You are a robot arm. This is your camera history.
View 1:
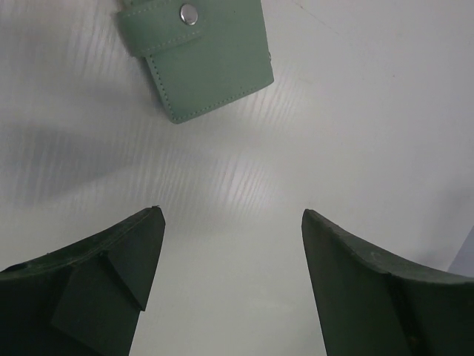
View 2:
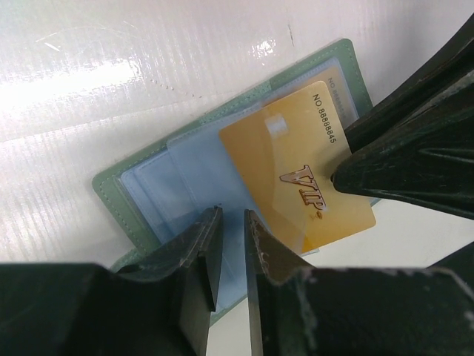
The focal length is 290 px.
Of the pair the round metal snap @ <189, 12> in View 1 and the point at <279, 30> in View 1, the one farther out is the point at <279, 30> in View 1.
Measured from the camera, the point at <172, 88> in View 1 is 159 mm away.
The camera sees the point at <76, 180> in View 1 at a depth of 164 mm.
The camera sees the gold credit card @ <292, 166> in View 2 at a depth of 147 mm.
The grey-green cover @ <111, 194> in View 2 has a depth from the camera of 134 mm.
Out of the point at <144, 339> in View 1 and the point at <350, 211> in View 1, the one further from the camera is the point at <350, 211> in View 1.
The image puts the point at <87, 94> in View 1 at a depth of 150 mm.
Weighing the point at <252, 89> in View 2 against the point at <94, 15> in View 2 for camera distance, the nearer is the point at <94, 15> in View 2.
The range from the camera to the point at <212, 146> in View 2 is 146 mm.
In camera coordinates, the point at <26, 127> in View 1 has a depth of 142 mm.
